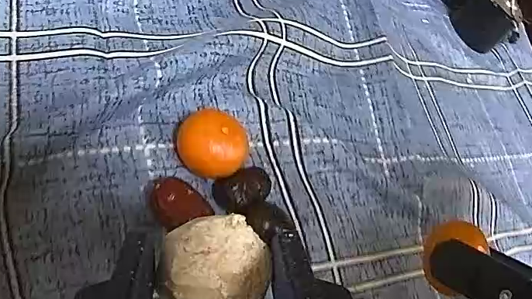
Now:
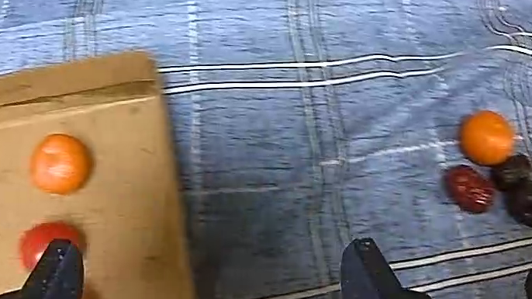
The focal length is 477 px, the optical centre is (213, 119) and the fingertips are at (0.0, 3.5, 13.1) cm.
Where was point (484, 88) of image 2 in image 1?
[216, 81]
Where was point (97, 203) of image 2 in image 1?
out of view
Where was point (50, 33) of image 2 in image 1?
out of view
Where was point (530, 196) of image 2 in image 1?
[266, 219]
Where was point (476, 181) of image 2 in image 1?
[190, 198]
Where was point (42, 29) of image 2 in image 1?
out of view
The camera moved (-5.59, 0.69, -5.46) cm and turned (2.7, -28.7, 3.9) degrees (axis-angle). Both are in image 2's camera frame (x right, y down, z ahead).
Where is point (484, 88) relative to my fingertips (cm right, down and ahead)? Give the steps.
In image 1: (216, 81)
Lens distortion: too large to triangulate
Depth ≈ 28.4 cm
Right of the camera ≈ 18.3 cm
Down from the camera ≈ -2.1 cm
Offset = (right, down, depth) - fingertips = (18.3, -2.1, 28.4) - (0.0, 3.5, 13.1) = (18.3, -5.6, 15.3) cm
Between the fingers? no
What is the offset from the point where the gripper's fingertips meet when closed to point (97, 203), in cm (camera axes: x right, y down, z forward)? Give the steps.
In image 1: out of view, so can't triangulate
Depth ≈ 26.1 cm
Right of the camera ≈ -6.5 cm
Down from the camera ≈ 4.7 cm
Offset = (right, down, depth) - fingertips = (-6.5, 4.7, 26.1) - (0.0, 3.5, 13.1) = (-6.5, 1.2, 13.0) cm
Between the fingers? no
